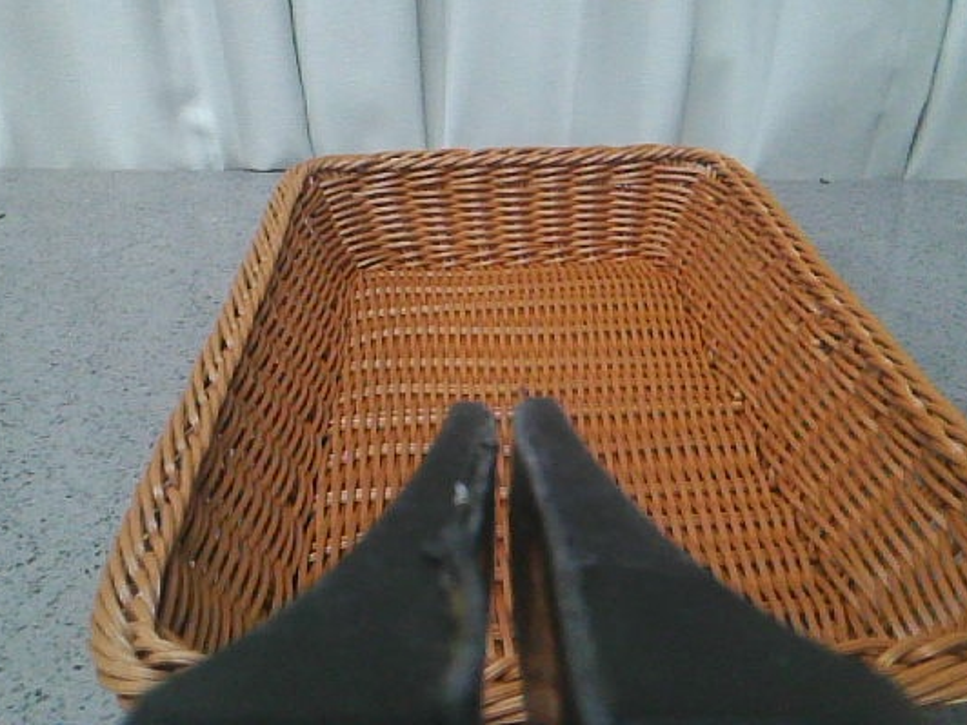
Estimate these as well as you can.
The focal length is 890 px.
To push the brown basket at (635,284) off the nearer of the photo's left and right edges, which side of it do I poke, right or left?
left
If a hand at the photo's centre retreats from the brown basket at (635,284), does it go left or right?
left
